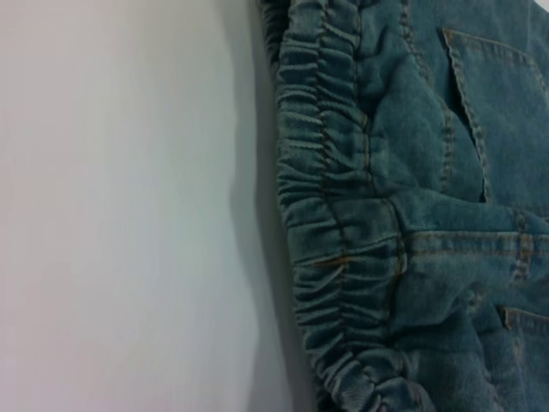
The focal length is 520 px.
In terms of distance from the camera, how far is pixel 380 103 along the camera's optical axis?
0.240 metres

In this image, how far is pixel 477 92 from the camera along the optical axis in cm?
30.4

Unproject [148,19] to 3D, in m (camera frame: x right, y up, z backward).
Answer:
(-0.045, 0.071, -0.197)

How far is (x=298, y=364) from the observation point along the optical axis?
204 mm

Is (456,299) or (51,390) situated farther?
(456,299)

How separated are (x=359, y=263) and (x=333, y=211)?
2.4cm

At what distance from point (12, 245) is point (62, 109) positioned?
4.6cm

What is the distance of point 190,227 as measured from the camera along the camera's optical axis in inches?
7.44

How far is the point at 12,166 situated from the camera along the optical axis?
0.517 feet

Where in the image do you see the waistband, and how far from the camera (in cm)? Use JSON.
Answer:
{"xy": [344, 215], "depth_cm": 21.3}

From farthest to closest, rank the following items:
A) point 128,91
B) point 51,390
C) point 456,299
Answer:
point 456,299 → point 128,91 → point 51,390

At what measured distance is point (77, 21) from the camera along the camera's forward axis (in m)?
0.180

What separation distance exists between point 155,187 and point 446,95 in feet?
0.585

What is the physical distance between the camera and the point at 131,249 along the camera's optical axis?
0.174 metres

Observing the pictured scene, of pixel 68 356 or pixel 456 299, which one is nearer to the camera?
pixel 68 356

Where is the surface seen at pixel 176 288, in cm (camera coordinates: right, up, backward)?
(-3.2, -2.8, -18.1)

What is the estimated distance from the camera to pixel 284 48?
0.219 m

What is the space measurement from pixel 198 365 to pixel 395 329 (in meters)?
0.081
